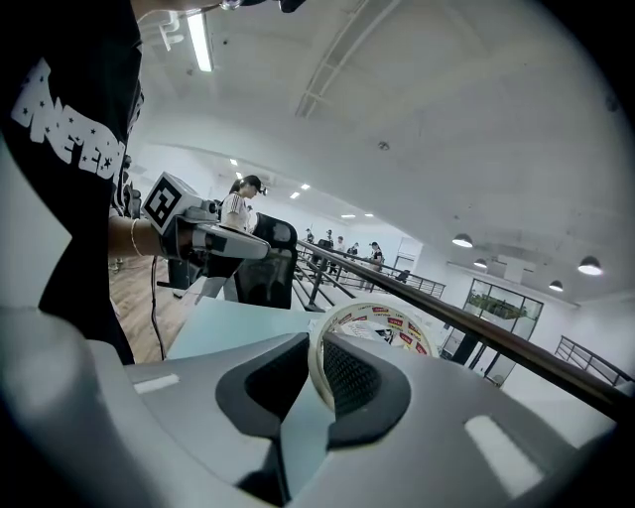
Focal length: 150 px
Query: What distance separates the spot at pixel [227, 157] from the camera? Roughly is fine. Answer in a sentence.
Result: I'd say 2.4 m.
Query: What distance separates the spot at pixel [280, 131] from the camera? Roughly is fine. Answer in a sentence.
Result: I'd say 2.4 m.
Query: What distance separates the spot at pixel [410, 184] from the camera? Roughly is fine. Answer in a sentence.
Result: I'd say 3.3 m.
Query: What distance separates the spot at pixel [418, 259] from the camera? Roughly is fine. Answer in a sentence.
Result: I'd say 5.0 m.
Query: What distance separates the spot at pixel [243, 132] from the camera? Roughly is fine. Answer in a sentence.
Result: I'd say 2.3 m.
